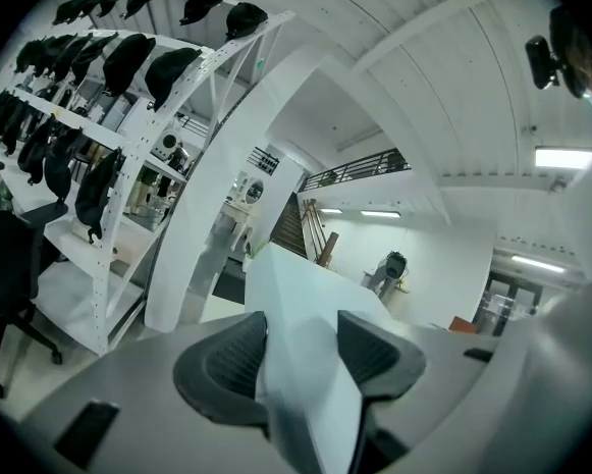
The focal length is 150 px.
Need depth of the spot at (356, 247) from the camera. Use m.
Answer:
around 4.357 metres
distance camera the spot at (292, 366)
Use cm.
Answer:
around 8.2 centimetres
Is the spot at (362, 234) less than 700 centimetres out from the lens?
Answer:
yes
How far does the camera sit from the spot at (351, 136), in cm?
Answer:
around 540.4 centimetres
